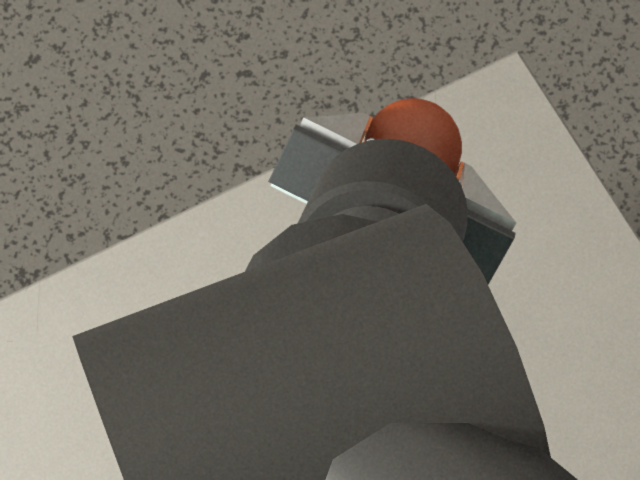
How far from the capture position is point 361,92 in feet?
5.587

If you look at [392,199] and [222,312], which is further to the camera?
[392,199]

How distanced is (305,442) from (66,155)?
1.271 meters

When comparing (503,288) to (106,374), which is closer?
(106,374)

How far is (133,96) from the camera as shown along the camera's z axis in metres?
1.701

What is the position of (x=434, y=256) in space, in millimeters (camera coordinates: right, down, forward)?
(31, 4, 459)

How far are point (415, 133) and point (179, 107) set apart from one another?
103.9 centimetres

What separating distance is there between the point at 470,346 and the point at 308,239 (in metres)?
0.092

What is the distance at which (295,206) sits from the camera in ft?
3.206

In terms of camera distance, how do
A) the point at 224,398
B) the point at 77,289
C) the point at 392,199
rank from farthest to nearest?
the point at 77,289, the point at 392,199, the point at 224,398

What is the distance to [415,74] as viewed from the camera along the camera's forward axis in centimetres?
171.0

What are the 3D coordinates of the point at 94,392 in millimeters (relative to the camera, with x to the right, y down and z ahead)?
(-58, 39, 444)

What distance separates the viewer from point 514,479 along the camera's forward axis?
0.430 metres

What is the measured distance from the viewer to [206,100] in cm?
169.9

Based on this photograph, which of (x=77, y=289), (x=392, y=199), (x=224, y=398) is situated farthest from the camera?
(x=77, y=289)

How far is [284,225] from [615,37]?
2.759 ft

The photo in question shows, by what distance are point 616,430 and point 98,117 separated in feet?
2.891

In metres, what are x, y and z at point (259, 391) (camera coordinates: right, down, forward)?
(-0.015, 0.039, 0.440)

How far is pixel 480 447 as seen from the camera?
437mm

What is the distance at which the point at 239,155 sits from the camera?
1.677 meters

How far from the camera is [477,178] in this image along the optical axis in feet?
2.216

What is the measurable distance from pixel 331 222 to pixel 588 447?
435mm

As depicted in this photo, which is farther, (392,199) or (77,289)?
(77,289)
